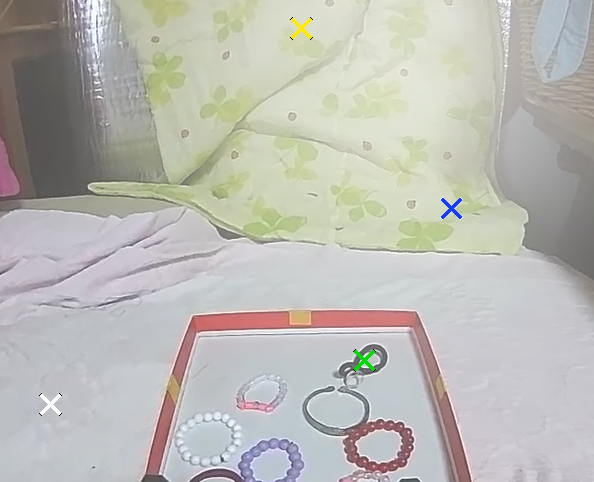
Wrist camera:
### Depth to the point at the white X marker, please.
47.3 cm.

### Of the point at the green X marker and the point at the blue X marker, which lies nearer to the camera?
The point at the green X marker.

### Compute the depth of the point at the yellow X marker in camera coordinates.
95.2 cm.

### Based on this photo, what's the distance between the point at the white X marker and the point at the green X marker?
35.2 cm.

